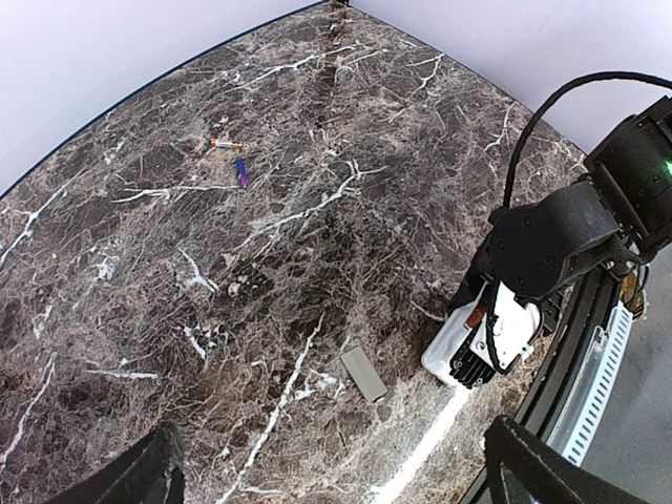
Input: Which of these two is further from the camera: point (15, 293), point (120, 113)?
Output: point (120, 113)
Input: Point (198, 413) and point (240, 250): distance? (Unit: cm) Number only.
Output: 18.1
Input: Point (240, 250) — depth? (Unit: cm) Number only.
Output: 39.4
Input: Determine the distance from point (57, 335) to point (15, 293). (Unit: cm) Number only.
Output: 9.6
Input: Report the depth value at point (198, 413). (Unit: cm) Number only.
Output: 31.2
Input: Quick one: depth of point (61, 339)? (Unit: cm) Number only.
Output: 32.0
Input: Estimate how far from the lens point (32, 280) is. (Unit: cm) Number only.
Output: 34.2
